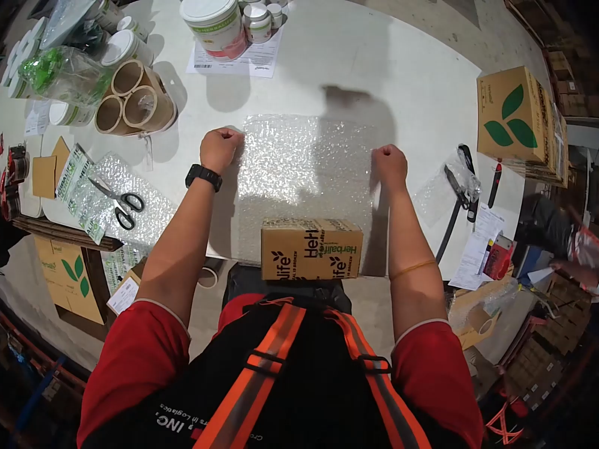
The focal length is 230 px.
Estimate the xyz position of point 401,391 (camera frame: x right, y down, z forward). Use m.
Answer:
(0.134, 0.211, 0.214)

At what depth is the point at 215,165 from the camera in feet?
1.233

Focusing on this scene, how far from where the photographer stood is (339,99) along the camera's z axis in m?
0.468

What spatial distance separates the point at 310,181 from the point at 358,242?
0.552 feet

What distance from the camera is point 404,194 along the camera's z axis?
0.409 meters

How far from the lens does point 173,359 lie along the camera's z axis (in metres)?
0.195

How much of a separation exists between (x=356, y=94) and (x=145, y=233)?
24.40 inches

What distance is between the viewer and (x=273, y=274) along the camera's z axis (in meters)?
0.430

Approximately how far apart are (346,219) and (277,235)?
0.192 m

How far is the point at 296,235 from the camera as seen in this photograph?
41.8 cm

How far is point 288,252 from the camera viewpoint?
0.423 m

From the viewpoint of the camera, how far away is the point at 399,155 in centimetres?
44.9

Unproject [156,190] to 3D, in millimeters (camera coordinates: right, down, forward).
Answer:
(-336, -83, 466)

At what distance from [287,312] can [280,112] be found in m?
0.400

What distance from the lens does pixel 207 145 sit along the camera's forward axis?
1.275 ft

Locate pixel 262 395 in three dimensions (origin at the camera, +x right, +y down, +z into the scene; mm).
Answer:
(-34, 171, 180)

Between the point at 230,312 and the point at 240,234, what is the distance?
0.180m

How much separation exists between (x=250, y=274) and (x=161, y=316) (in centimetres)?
35.6
